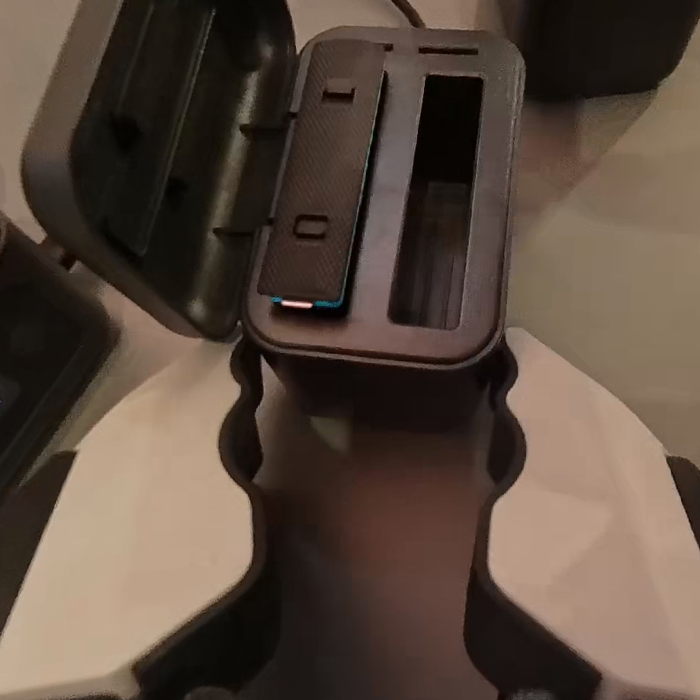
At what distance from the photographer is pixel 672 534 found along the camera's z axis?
0.076 m

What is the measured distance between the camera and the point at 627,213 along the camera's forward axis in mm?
165

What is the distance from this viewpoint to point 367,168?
0.375 ft

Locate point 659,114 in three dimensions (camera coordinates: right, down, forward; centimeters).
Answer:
(8.9, -6.7, 17.5)

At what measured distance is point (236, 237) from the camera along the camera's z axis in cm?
12.2

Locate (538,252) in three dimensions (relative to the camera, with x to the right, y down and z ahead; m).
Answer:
(0.051, -0.026, 0.164)

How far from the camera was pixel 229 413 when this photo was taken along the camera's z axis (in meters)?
0.099

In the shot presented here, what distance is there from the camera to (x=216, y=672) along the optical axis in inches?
2.71

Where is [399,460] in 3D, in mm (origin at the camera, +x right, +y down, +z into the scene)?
(13, 27, 148)

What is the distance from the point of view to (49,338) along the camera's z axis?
0.145 meters

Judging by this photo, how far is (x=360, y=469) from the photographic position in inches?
5.83

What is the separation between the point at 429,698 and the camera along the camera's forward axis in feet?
0.418
